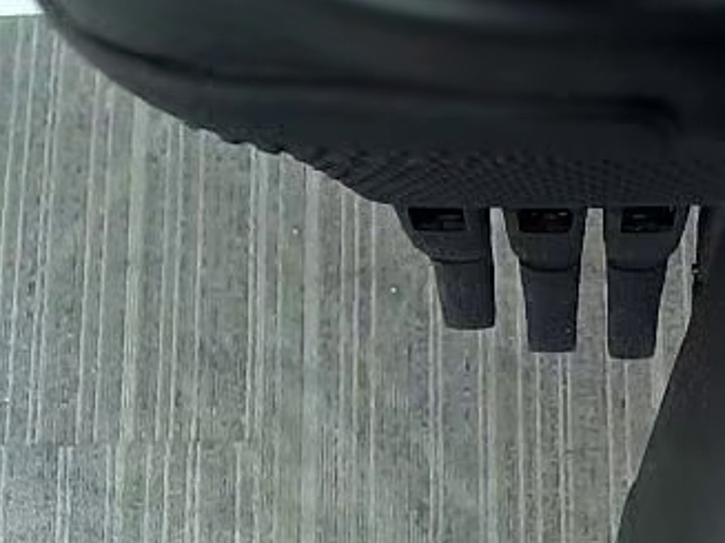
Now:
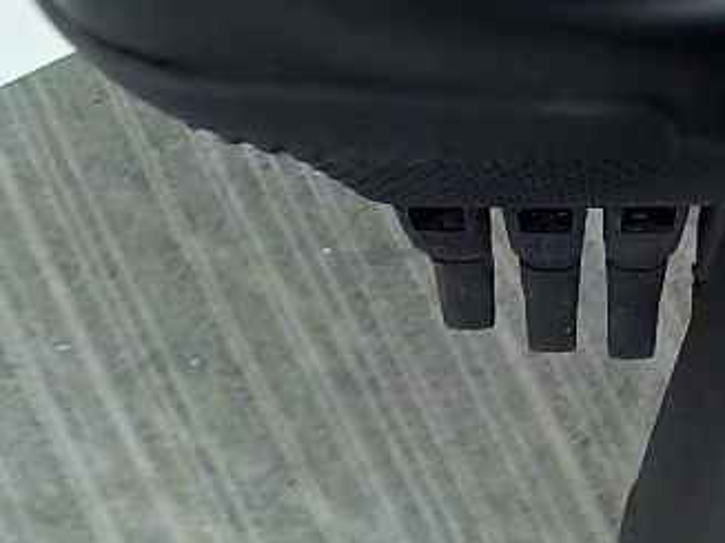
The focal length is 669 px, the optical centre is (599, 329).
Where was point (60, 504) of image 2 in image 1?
[230, 356]
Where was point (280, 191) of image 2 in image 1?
hidden
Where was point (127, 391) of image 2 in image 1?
[325, 287]
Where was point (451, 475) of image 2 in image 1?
[552, 480]
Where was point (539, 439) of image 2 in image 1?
hidden
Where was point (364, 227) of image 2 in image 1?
hidden
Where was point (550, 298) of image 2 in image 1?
on the gripper
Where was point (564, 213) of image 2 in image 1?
on the gripper
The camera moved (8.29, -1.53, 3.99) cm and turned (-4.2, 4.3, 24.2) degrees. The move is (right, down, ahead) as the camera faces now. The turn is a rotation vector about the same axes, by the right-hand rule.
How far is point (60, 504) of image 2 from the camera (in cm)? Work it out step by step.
Match in image 1: (230, 356)
Lens distortion: small
Without the rotation = (230, 356) rotated by (4.2, -4.3, -24.2) degrees = (202, 473)
Disparity in x = 202 − 60 = 142 px
Pixels from centre = 202 − 599 = -397 px
Depth = (focal length × move right − pixels from centre × move ahead) / disparity = (669 × 8.29 − (-397) × 3.99) / 142 = (5546.01 − (-1584.03)) / 142 = 7130.04 / 142 = 50.2 cm
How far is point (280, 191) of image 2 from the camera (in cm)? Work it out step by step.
Match in image 1: hidden, so can't triangulate
Estimated depth ≈ 53.8 cm
